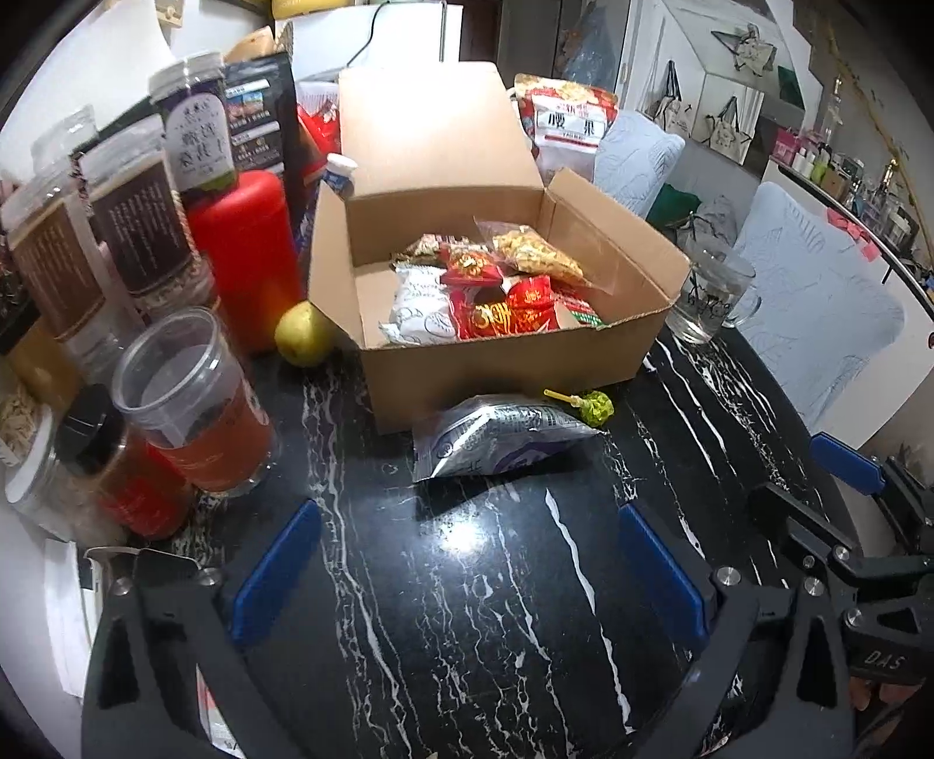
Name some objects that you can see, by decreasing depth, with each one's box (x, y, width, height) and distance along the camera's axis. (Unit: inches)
- cardboard box: [309, 63, 380, 370], 13.5 in
- red snack packet: [297, 101, 44, 83], 11.7 in
- red snack packet: [440, 243, 63, 44], 11.3 in
- white snack packet: [379, 264, 77, 82], 11.3 in
- red snack packet: [449, 276, 109, 64], 11.2 in
- glass mug: [666, 235, 96, 109], 10.9 in
- green wrapped lollipop: [543, 389, 72, 39], 10.1 in
- yellow pear: [274, 301, 60, 67], 10.1 in
- silver snack bag: [413, 395, 189, 87], 8.4 in
- clear plastic cup: [111, 308, 165, 188], 6.9 in

